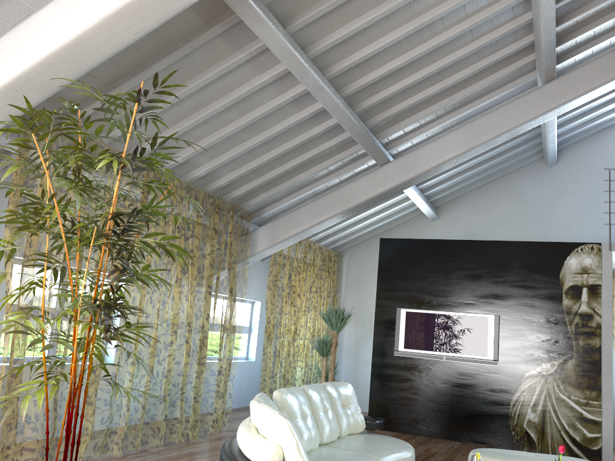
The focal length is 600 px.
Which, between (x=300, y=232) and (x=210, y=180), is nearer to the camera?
(x=210, y=180)

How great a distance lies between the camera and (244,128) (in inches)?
226

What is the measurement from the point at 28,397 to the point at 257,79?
318cm

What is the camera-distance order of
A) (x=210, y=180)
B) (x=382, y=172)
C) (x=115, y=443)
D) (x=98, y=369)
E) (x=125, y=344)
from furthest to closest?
(x=98, y=369)
(x=125, y=344)
(x=115, y=443)
(x=382, y=172)
(x=210, y=180)

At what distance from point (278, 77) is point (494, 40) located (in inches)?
87.0

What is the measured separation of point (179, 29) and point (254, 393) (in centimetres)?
653

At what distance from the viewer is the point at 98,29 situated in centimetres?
318

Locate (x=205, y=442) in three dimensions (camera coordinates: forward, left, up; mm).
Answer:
(6084, 1036, -2149)

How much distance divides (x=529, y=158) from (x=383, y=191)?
3.73m

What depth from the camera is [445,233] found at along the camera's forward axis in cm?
989

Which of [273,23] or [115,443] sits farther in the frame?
[115,443]

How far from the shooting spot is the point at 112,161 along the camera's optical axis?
319cm

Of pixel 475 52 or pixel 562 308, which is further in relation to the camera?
pixel 562 308

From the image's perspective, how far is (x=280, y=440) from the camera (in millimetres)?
2907

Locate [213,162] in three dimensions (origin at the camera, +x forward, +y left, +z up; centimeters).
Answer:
(609, 96, 69)

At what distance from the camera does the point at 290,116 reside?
584 centimetres

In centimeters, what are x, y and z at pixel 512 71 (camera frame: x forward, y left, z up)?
(643, -220, 171)

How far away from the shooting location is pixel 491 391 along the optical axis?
7610mm

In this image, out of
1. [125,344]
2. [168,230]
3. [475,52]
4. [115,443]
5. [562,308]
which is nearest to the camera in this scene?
[475,52]

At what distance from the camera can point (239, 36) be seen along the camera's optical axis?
14.8 ft

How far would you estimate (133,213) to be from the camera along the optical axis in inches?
130

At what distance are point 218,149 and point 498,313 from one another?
4235 millimetres

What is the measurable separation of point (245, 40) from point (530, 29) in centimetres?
301
